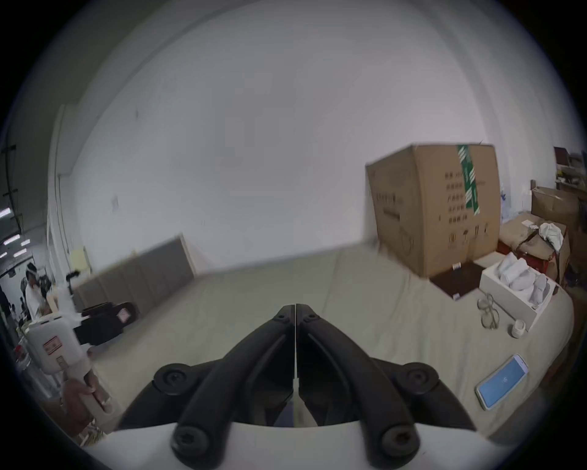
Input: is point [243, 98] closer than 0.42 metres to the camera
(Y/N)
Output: N.
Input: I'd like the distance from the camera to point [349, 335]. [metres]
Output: I'd estimate 0.434 metres.
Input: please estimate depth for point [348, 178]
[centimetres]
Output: Looks like 107.2 centimetres.
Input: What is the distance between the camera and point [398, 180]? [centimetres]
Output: Maybe 63.2 centimetres.
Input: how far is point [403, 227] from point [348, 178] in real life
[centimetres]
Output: About 53.5 centimetres, straight-line.
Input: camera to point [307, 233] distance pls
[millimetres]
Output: Maybe 1194 millimetres.
